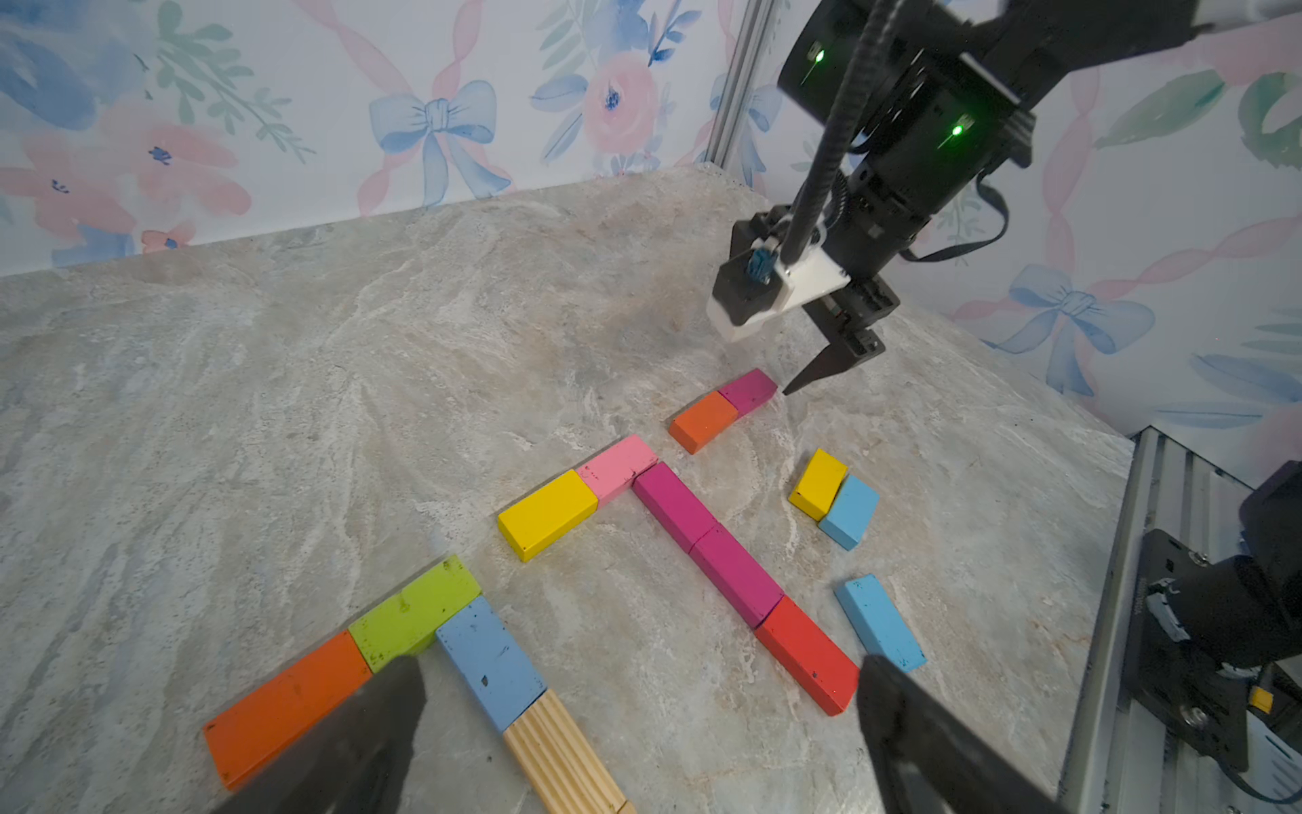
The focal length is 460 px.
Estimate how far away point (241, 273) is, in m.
0.390
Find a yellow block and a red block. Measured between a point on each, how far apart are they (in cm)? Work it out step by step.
Yellow block: pixel (558, 507), depth ≈ 30.4 cm
Red block: pixel (797, 642), depth ≈ 28.1 cm
Gap across the image ≈ 16.9 cm
Depth gap = 30.4 - 28.1 = 2.3 cm
Total distance = sqrt(gap across the image^2 + depth gap^2) = sqrt(16.9^2 + 2.3^2) = 17.1 cm
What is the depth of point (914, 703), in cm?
7.7
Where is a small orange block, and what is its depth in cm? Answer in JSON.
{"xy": [712, 414], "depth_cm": 39.2}
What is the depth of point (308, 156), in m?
0.437
